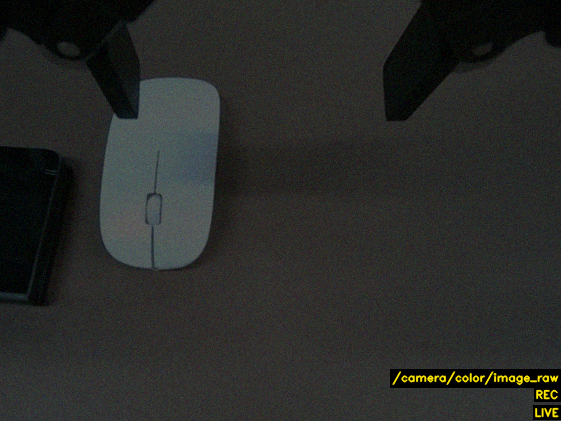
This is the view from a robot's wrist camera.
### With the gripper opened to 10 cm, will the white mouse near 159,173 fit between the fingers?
yes

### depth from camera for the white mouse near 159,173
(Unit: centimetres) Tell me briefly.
Approximately 20.5 cm.

